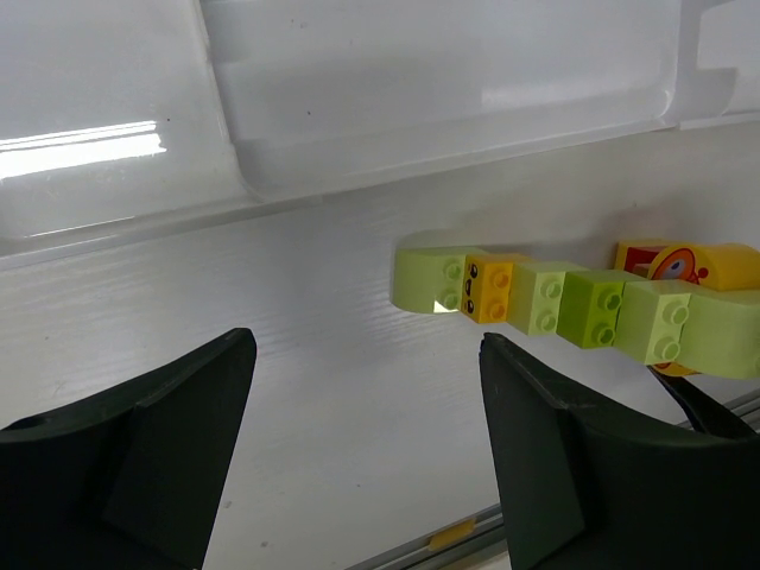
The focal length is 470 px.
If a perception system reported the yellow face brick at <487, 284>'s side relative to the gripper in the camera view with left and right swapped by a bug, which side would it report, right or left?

Left.

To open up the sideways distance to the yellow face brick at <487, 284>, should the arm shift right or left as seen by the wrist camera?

Left.

